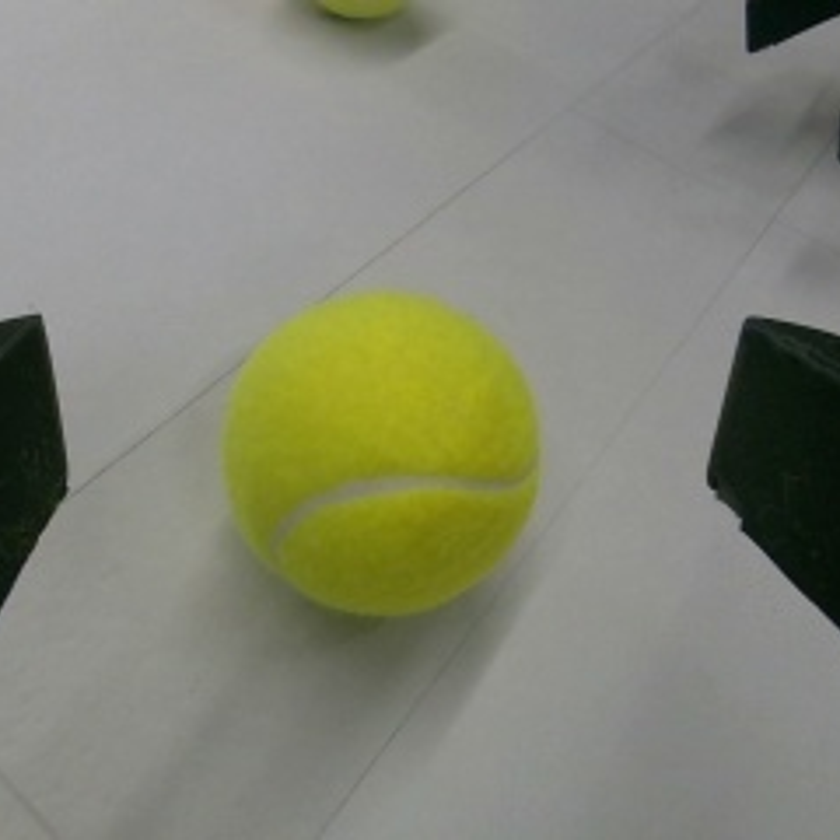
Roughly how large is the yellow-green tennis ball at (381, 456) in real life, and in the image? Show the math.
Real size ≈ 6.2 cm
Edges: (381, 292), (381, 614)
Size in the image = 614 - 292 = 322 px
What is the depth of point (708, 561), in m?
0.197
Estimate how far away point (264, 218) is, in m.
0.250
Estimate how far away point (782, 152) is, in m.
0.323
